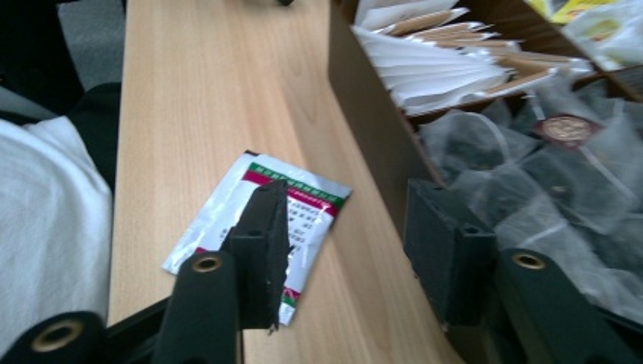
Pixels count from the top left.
Input: Can the camera see the sachet right now?
Output: yes
Input: Estimate, in the real 3D scene, the distance from the surface at (536, 70) to the surface at (193, 190). In millimeters, please.
Output: 200 mm
